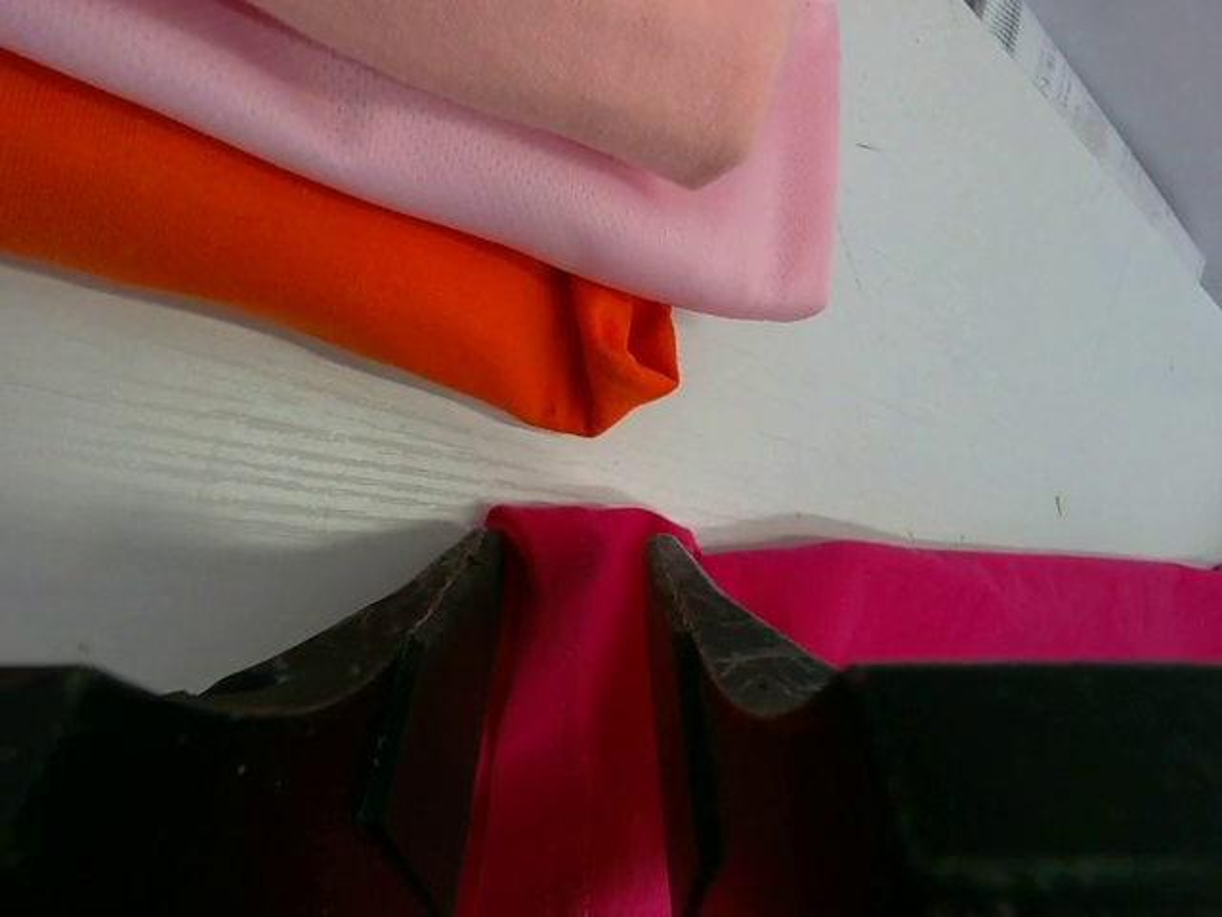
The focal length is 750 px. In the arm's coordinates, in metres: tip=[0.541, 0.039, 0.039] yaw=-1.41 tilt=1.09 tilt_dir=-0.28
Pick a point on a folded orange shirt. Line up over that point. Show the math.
Folded orange shirt: pixel (346, 287)
Spot straight below the gripper: (546, 548)
Error right in the picture ≈ -0.048 m
Error up in the picture ≈ 0.042 m
Picture right, in the arm's axes = (cos(yaw), sin(yaw)) = (cos(-1.41), sin(-1.41)) = (0.160, -0.987)
Picture up, in the arm's axes = (-sin(yaw), cos(yaw)) = (0.987, 0.160)
Move = error right * picture right + error up * picture up = -0.048 * (0.160, -0.987) + 0.042 * (0.987, 0.160) = (0.034, 0.054) m
Target = tip + move = (0.541, 0.039) + (0.034, 0.054) = (0.575, 0.093) m
Length of the move = sqrt(0.034^2 + 0.054^2) = 0.064 m
Lined up to begin with (within 0.02 m)? 0.064 >= 0.02, so no
